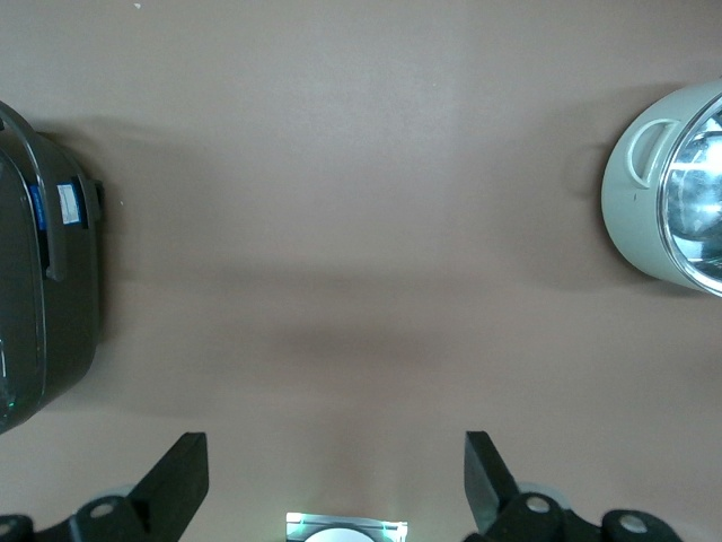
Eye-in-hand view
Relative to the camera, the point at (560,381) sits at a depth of 643 millimeters.
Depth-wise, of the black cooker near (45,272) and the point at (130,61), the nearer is the black cooker near (45,272).
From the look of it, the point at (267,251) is 601 millimeters from the camera.
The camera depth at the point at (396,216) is 590 millimeters.
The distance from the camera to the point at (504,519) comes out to 102 millimeters.
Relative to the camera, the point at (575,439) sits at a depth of 663 millimeters.
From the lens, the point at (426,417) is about 656 millimeters away.
